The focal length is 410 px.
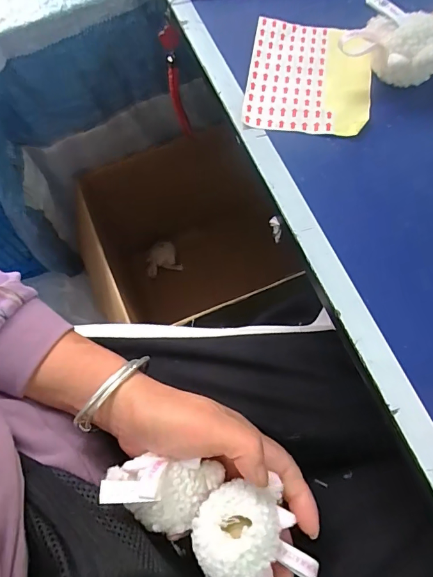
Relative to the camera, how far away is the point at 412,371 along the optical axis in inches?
11.05

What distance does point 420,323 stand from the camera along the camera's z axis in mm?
280

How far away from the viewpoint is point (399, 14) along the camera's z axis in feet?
0.988

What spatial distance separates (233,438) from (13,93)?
457 mm

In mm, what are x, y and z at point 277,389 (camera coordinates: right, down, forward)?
(49, 81, 330)

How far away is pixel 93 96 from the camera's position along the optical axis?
50.7 centimetres

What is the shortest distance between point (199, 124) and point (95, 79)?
204mm

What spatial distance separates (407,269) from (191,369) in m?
0.190

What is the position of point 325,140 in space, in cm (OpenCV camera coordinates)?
(8.5, -11.5, 31.1)

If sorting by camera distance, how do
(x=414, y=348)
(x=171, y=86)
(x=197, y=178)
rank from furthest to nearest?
(x=197, y=178) > (x=171, y=86) > (x=414, y=348)

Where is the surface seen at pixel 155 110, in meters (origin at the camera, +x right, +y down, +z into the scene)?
(-0.086, -0.249, 0.562)

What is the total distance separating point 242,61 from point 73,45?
0.622ft

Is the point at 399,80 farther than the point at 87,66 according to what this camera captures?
No

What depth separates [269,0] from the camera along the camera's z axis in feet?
1.241

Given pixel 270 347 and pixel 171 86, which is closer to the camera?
pixel 270 347

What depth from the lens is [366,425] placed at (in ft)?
1.051

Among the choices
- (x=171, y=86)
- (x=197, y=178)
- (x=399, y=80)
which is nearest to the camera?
(x=399, y=80)

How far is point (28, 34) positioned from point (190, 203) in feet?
1.183

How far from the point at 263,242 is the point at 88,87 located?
16.68 inches

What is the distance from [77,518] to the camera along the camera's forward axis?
0.252 meters

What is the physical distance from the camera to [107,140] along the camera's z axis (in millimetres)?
574

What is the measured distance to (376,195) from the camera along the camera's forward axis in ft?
0.956

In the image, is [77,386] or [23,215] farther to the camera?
[23,215]
